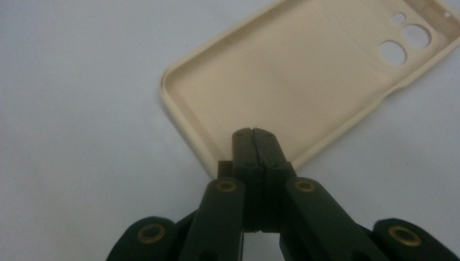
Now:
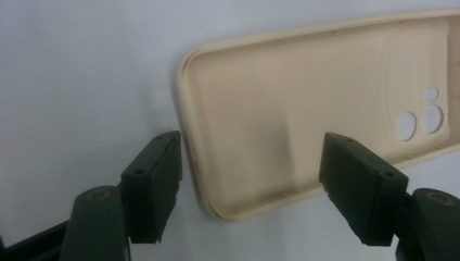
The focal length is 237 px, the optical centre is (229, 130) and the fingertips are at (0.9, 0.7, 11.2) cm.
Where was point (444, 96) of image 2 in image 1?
[413, 14]
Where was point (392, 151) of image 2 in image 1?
[392, 79]
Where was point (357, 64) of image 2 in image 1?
[308, 29]
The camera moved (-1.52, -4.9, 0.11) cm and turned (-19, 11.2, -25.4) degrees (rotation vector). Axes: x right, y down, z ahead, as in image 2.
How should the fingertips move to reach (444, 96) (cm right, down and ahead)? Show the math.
Same point in image 1: (413, 14)
Lens distortion: small
Corrected for the turn = (413, 14) rotated by (19, -11.2, 25.4) degrees = (419, 18)
Shift in y = 18 - 96 = -78 px
Pixels from centre = 18 - 130 = -112 px
Depth = (focal length * move down - pixels from centre * move ahead) / shift = (237 * (-4.9) - (-112) * 0.11) / (-78) = (-1161.3 - (-12.32)) / (-78) = -1148.98 / (-78) = 14.7 cm
Right of the camera: about 13.5 cm
Down from the camera: about -2.1 cm
Offset = (right, down, depth) - fingertips = (13.5, -2.1, 14.7) - (0.9, 0.7, 11.2) = (12.6, -2.8, 3.5) cm
If I closed now, would that point be between the fingertips? no
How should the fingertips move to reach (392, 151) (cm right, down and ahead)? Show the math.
Same point in image 1: (392, 79)
Lens distortion: small
Corrected for the turn = (392, 79) rotated by (19, -11.2, 25.4) degrees = (363, 68)
Shift in y = 68 - 151 = -83 px
Pixels from centre = 68 - 130 = -62 px
Depth = (focal length * move down - pixels from centre * move ahead) / shift = (237 * (-4.9) - (-62) * 0.11) / (-83) = (-1161.3 - (-6.82)) / (-83) = -1154.48 / (-83) = 13.9 cm
Right of the camera = (x - centre x) * depth / focal length = (392 - 229) * 13.9 / 237 = 9.6 cm
Down from the camera = (y - centre y) * depth / focal length = (151 - 130) * 13.9 / 237 = 1.2 cm
Offset = (right, down, depth) - fingertips = (9.6, 1.2, 13.9) - (0.9, 0.7, 11.2) = (8.7, 0.5, 2.7) cm
If I closed now, would that point be between the fingertips? no
